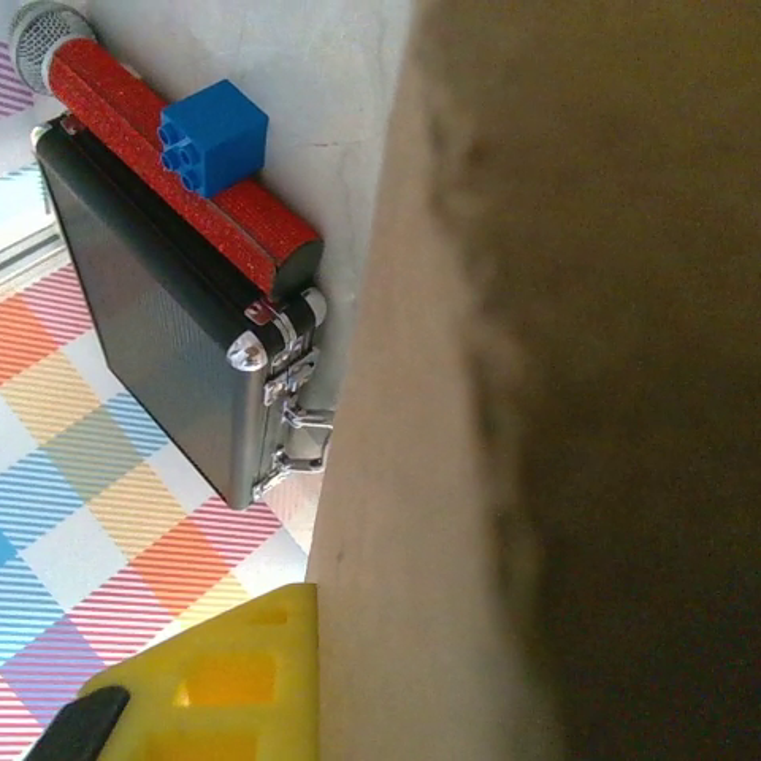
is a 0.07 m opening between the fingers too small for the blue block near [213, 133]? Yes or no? No.
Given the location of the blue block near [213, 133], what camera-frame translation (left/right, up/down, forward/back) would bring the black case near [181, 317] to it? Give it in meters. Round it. 0.03 to the right, 0.08 up, 0.06 back
